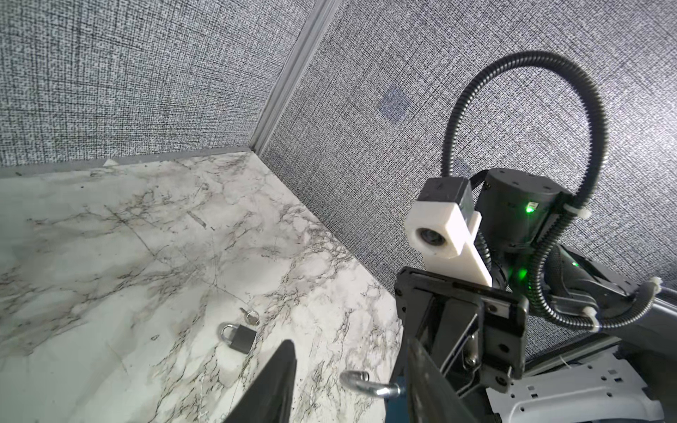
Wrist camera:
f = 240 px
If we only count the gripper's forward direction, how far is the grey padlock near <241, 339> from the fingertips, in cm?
Around 17.9 cm to go.
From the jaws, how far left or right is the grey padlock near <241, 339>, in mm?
158 mm left, approximately.
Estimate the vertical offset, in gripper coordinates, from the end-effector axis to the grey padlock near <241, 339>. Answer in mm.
It's 224 mm down.
